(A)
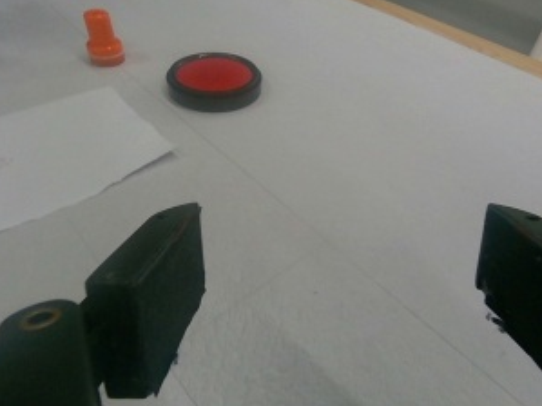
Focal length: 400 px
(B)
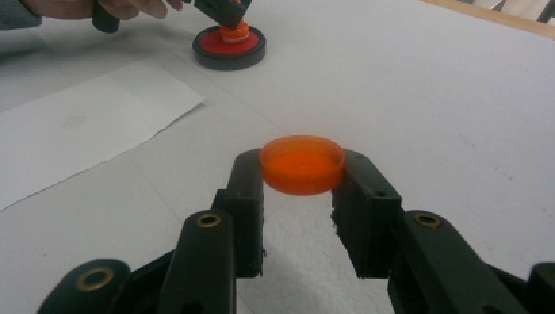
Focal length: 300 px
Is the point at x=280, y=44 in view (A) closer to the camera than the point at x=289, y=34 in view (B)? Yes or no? no
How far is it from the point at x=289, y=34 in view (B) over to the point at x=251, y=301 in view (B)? 26.4 cm
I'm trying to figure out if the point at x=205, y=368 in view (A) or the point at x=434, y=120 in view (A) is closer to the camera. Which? the point at x=205, y=368 in view (A)
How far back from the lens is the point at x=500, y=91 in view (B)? 24.0 cm
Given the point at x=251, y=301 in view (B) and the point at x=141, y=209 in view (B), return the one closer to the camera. the point at x=251, y=301 in view (B)
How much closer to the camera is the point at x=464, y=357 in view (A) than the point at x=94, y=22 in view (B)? 13.1 cm
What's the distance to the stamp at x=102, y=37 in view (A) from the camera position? 31.0 cm
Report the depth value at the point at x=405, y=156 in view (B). 19.2 cm
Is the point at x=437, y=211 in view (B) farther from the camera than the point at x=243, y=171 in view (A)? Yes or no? no
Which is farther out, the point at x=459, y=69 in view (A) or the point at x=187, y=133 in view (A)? the point at x=459, y=69 in view (A)
